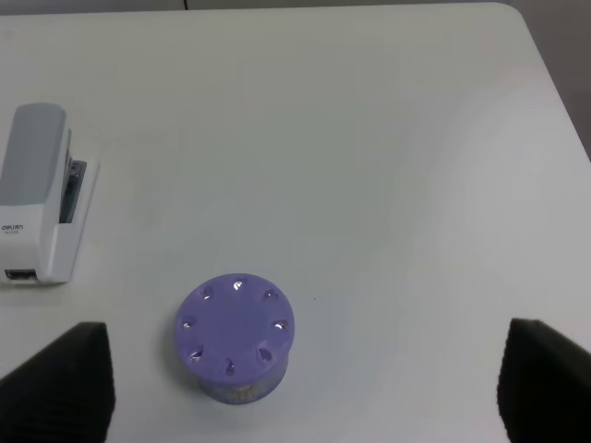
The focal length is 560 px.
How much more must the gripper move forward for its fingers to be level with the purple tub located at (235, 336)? 7.7in
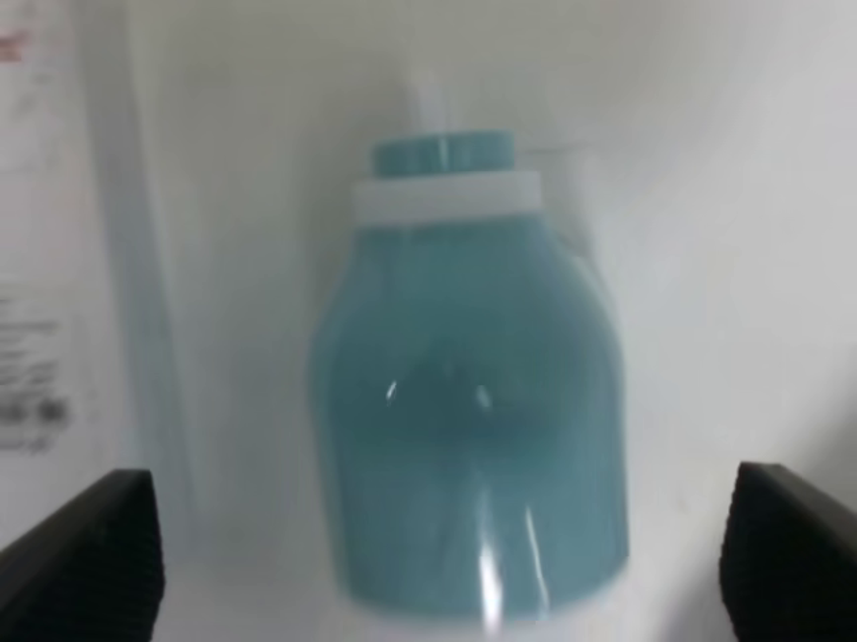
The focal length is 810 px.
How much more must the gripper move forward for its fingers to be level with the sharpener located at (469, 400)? 3.2in
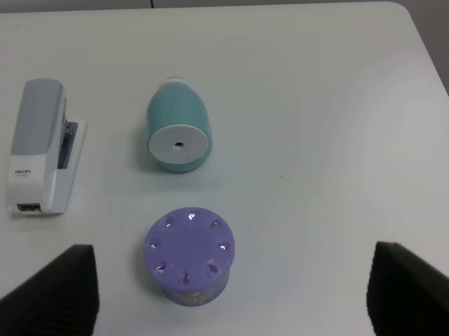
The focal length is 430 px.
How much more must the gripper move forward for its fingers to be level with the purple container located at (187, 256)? 7.6in
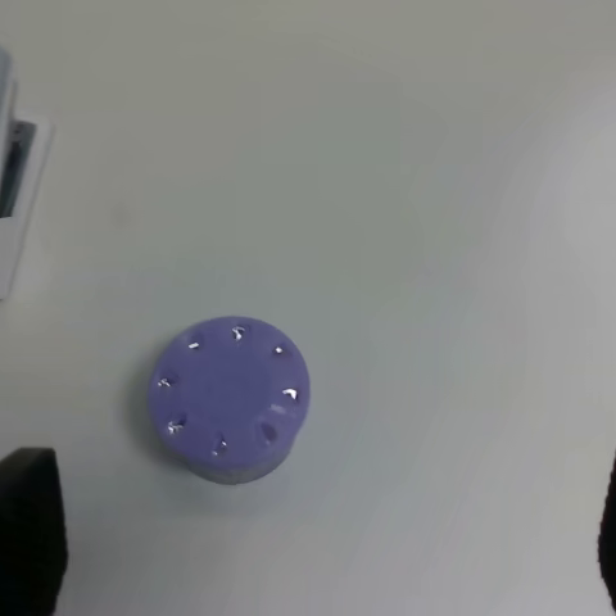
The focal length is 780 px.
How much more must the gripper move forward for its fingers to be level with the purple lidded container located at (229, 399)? 8.6in
